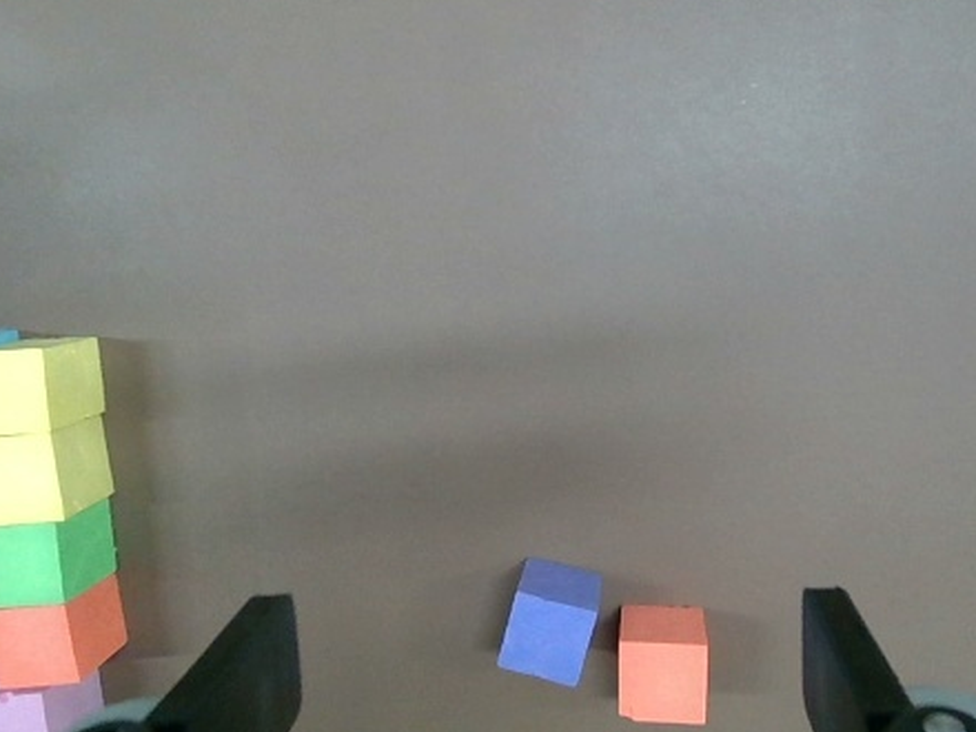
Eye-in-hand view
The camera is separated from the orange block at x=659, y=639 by 60.3 centimeters.
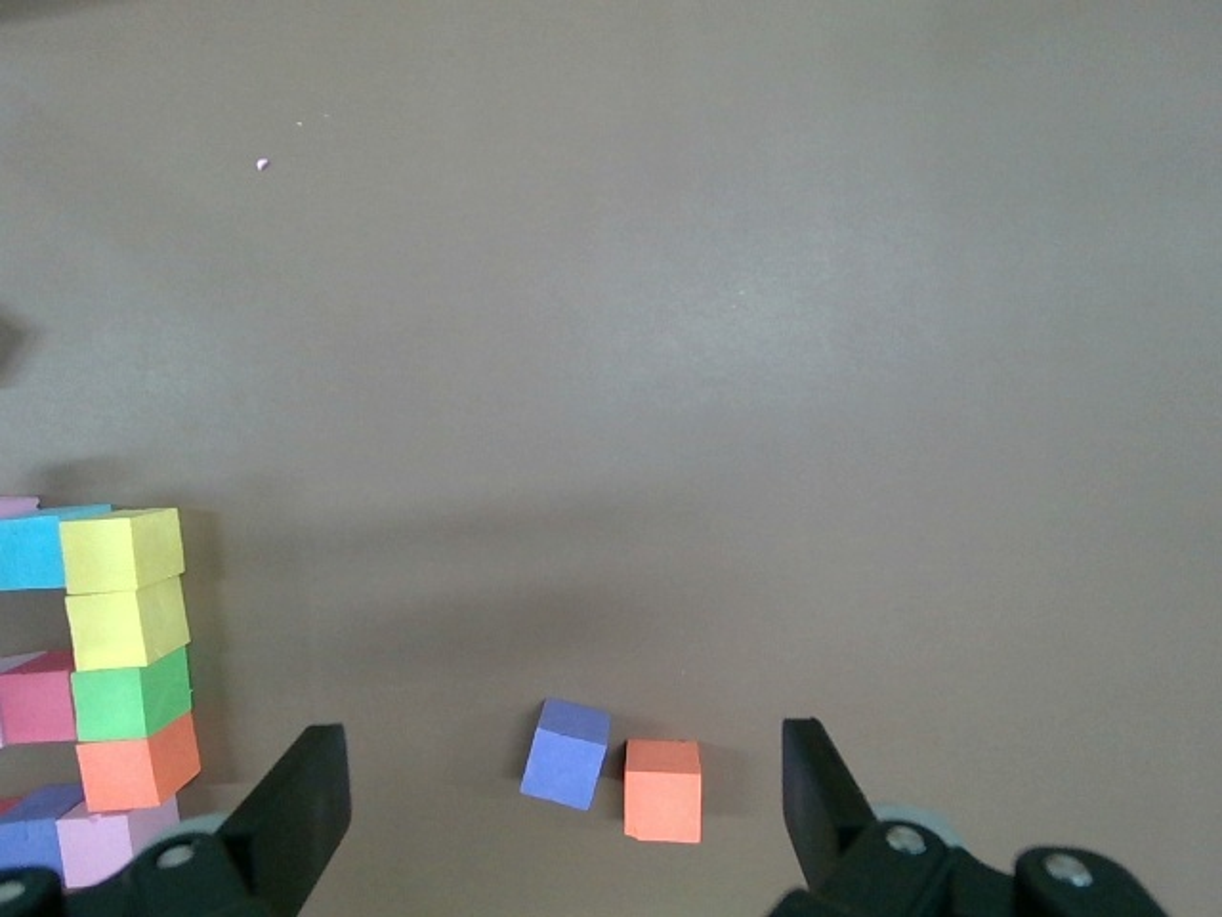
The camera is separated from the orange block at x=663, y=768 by 60.6 centimeters.
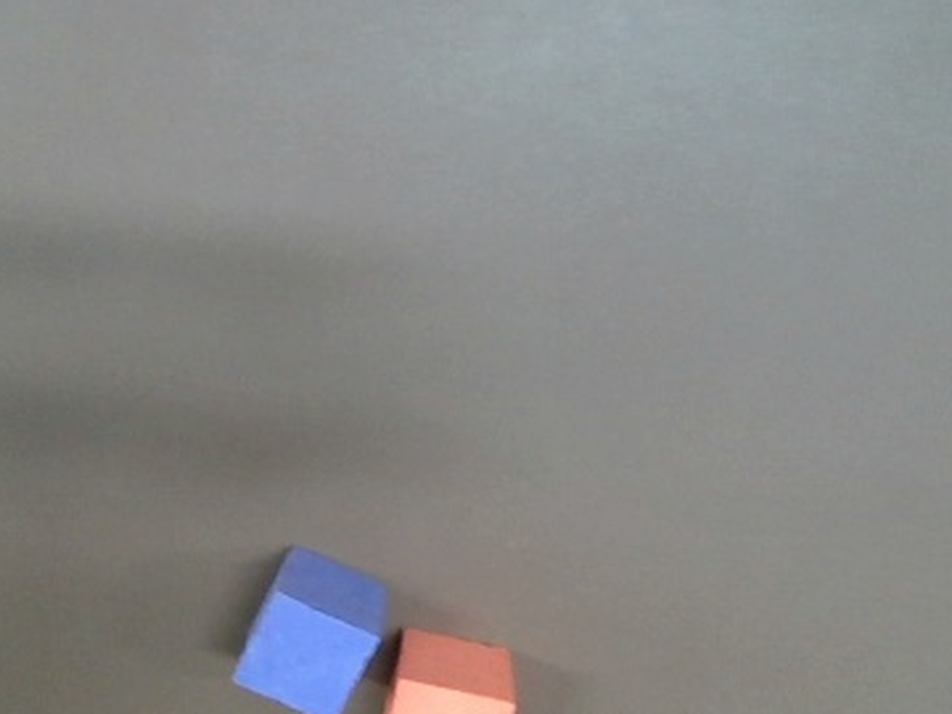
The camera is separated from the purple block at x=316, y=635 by 52.6 centimeters.
